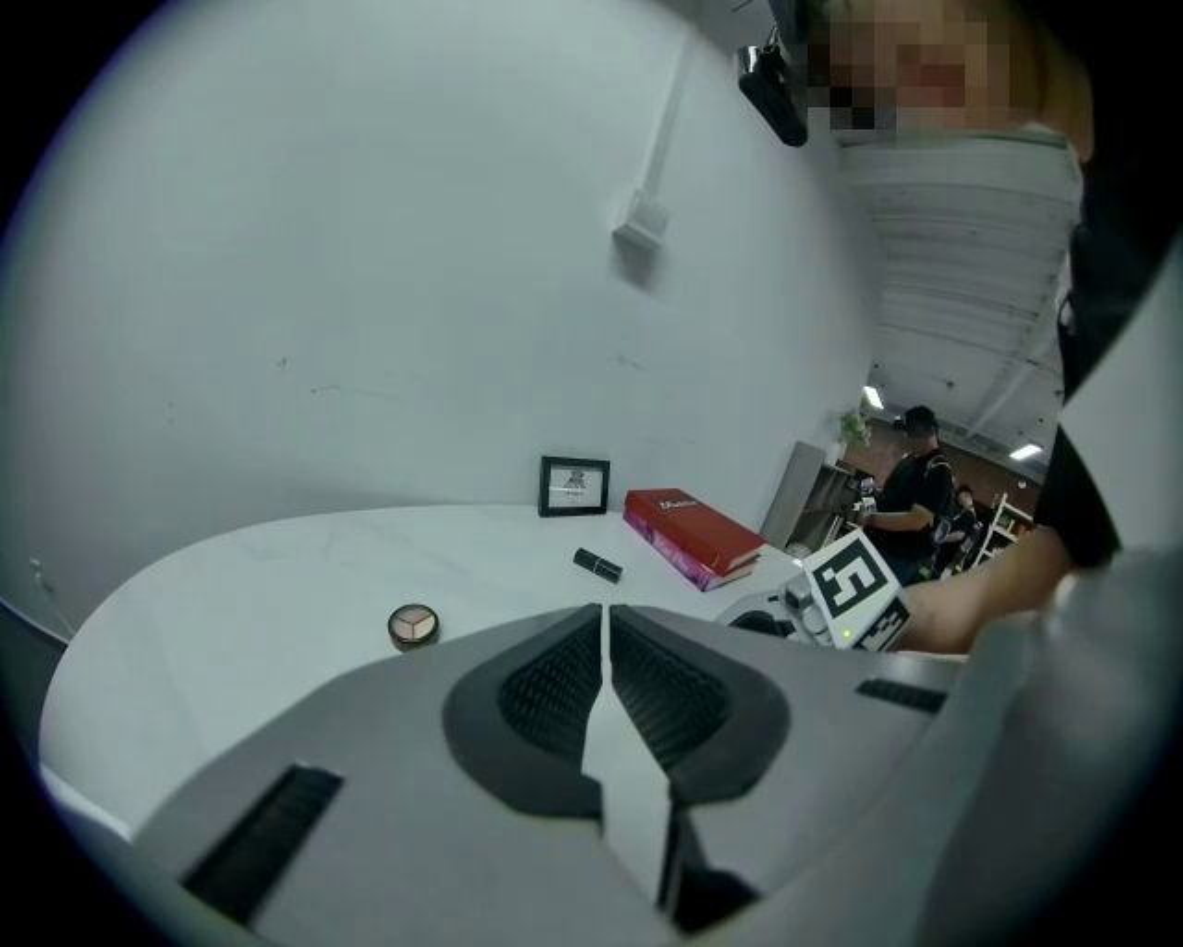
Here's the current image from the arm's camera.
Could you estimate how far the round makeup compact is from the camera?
21.6cm
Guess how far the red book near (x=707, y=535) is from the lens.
45.6cm
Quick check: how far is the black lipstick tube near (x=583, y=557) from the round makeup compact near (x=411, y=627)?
24.6cm
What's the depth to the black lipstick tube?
40.6cm
